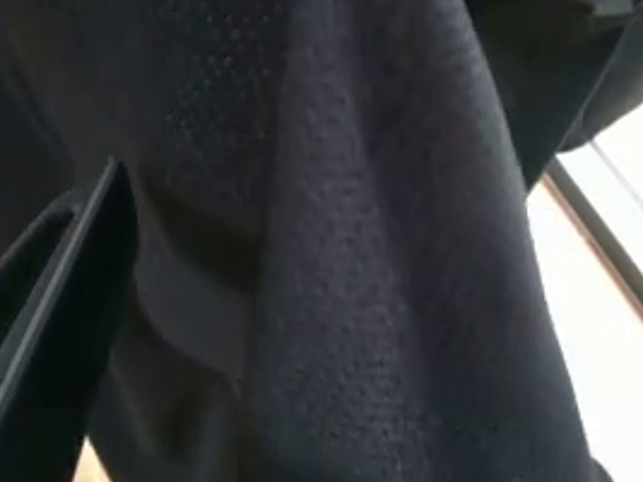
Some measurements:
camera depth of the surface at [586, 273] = 1.40 m
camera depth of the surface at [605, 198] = 1.46 m
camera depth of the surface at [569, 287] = 1.38 m
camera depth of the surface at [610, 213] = 1.43 m
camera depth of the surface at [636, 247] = 1.38 m
